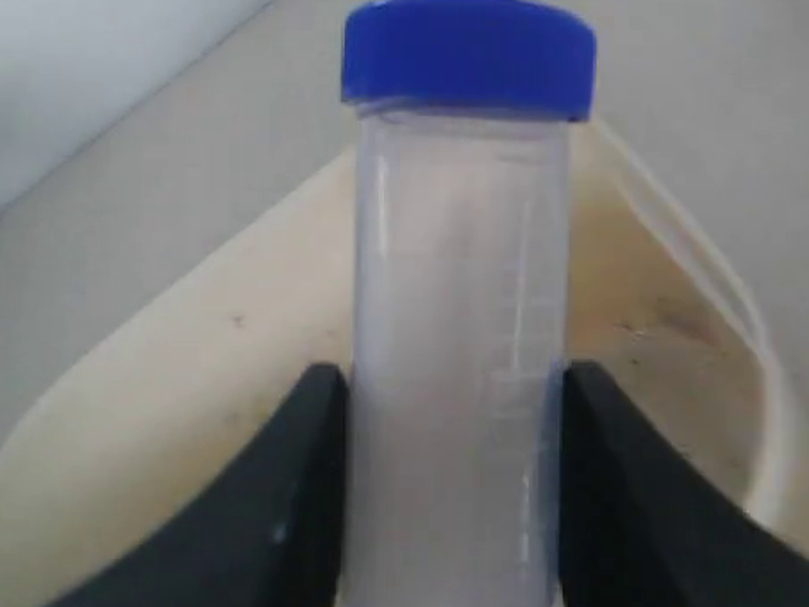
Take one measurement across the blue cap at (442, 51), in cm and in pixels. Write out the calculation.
Actual size ≈ 2.8 cm
Opposite edges: (345, 45), (593, 62)
Apparent size = √((593 - 345)² + (62 - 45)²) = 249 px
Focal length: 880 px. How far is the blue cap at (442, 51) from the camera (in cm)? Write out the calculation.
Depth = focal length · actual size / apparent size = 880 · 2.8 / 249 = 9.9 cm
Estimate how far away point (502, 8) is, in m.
0.091
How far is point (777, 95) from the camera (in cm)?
40.6
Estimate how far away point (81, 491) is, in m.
0.320
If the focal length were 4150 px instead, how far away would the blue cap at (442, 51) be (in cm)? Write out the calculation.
Depth = focal length · actual size / apparent size = 4150 · 2.8 / 249 = 46.7 cm
